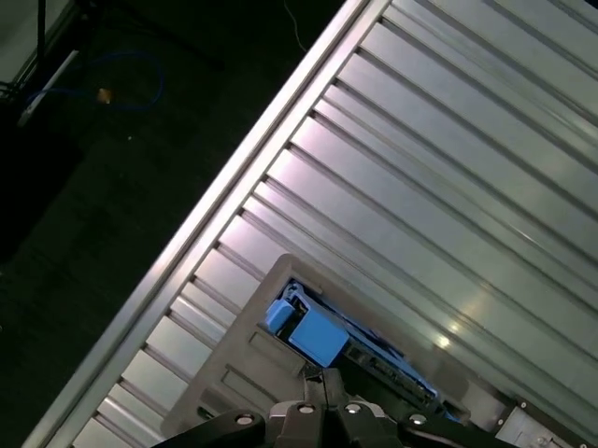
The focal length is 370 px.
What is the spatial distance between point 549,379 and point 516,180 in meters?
0.196

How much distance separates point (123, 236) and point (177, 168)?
0.887ft

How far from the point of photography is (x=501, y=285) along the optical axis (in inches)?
14.05

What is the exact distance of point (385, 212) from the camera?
0.361m

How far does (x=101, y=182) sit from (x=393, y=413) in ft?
3.942

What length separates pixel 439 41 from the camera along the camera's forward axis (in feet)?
1.201

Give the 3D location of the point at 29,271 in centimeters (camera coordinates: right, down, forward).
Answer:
(-84.2, 13.3, 114.1)

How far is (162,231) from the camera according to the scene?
3.777ft

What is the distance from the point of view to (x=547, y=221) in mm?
360

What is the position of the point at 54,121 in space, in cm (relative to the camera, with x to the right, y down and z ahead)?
(-78.2, -34.2, 116.9)

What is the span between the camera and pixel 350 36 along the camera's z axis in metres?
0.366

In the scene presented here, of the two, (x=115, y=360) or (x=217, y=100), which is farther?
(x=217, y=100)

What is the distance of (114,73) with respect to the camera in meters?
1.184

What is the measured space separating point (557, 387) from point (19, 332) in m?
1.376

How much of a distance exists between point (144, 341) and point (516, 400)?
1.172 ft

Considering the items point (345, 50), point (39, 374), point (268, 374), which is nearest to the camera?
point (268, 374)

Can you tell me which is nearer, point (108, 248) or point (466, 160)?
point (466, 160)

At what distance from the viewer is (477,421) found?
1.150 feet

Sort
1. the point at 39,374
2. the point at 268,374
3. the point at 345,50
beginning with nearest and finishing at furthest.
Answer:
the point at 268,374 → the point at 345,50 → the point at 39,374

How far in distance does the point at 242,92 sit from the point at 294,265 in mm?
972

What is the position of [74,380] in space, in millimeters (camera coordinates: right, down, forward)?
(-214, 145, 348)

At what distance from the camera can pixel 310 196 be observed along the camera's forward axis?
0.361 m

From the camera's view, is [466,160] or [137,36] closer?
[466,160]
